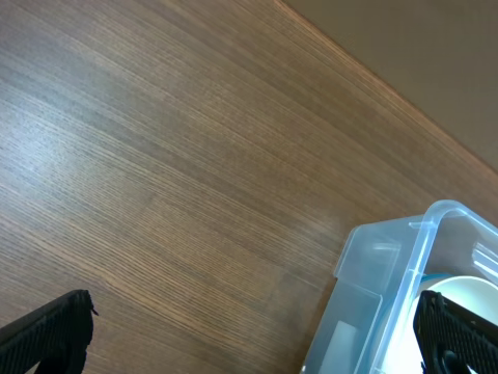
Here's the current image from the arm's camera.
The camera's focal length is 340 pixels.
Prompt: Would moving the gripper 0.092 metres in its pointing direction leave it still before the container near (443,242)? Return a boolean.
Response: true

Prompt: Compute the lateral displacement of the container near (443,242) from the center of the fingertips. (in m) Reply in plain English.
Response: About 0.189 metres to the right.

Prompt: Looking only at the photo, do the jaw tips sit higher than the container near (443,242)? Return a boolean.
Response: False.

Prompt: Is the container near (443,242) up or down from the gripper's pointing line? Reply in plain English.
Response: You'd move down.

